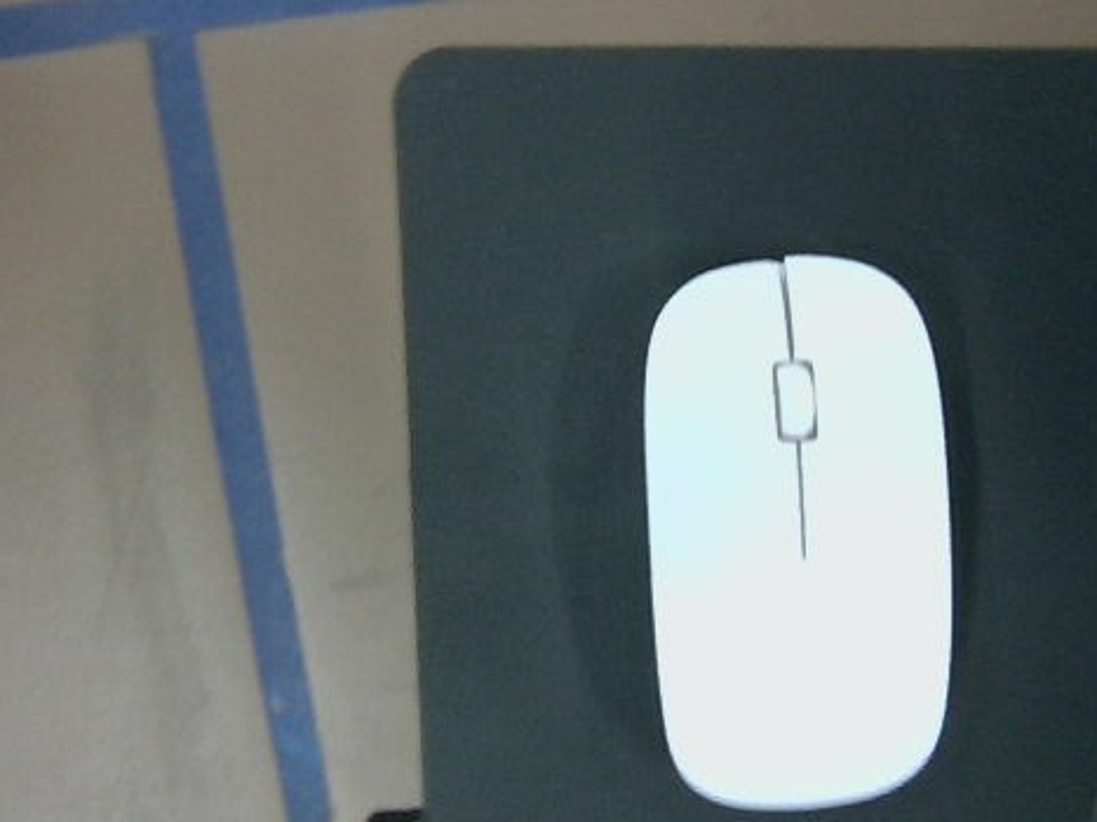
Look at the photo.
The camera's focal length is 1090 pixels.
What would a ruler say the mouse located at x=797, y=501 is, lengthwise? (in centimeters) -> Best guess, 11.2 cm.
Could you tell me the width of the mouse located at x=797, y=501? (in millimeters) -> Just about 61 mm.
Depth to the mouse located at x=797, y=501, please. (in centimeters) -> Estimated at 21.7 cm.
